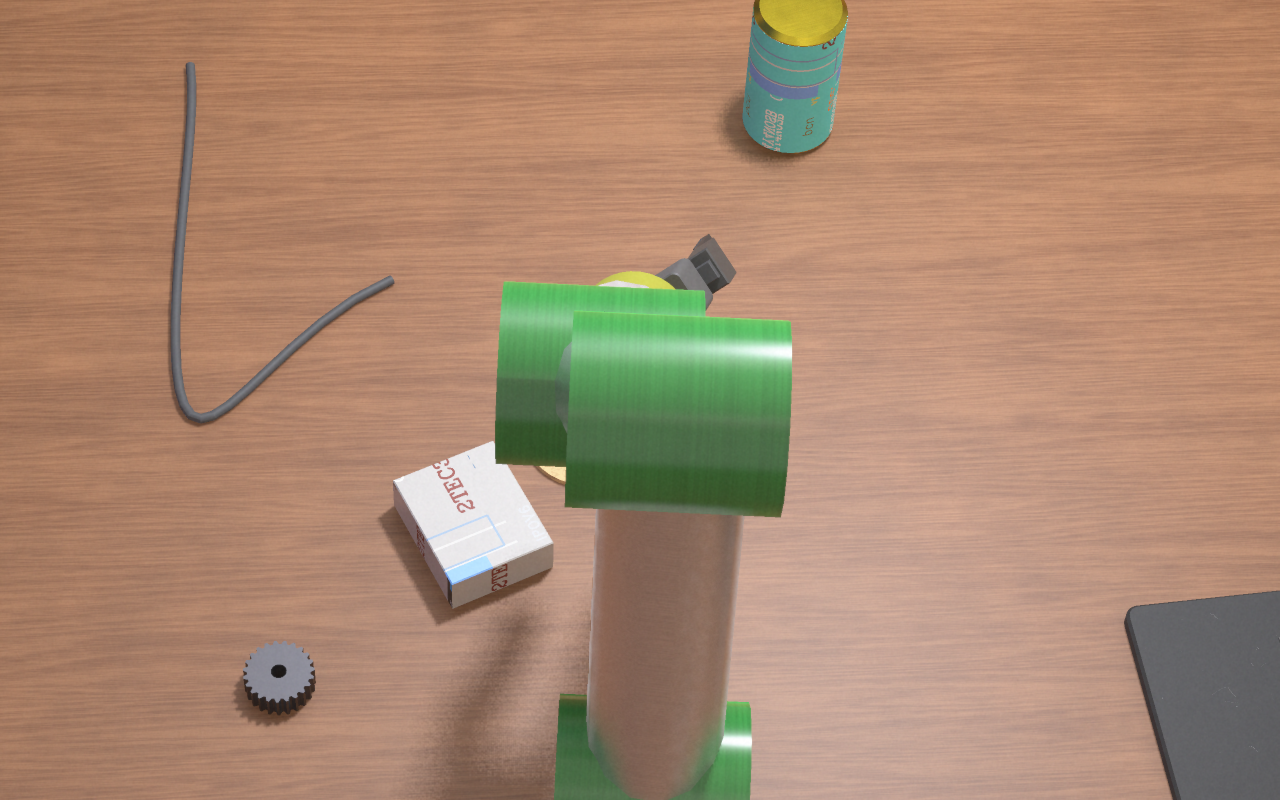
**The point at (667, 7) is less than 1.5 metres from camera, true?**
no

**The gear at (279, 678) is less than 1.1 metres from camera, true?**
no

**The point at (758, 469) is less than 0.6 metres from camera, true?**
no

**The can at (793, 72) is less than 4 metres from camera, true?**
yes

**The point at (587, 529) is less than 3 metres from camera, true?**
yes

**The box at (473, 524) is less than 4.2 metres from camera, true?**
yes

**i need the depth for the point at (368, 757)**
1.86 metres

